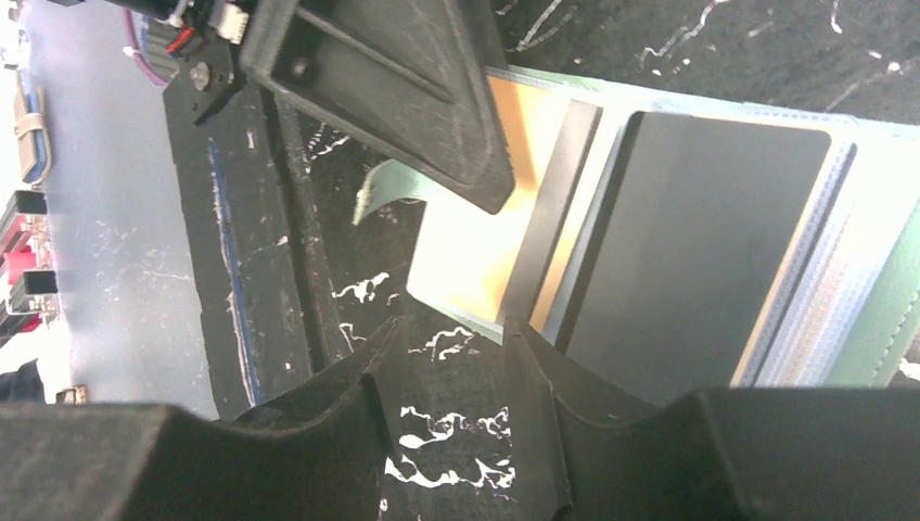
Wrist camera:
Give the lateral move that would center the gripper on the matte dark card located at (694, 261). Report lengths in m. Right: 0.065 meters.
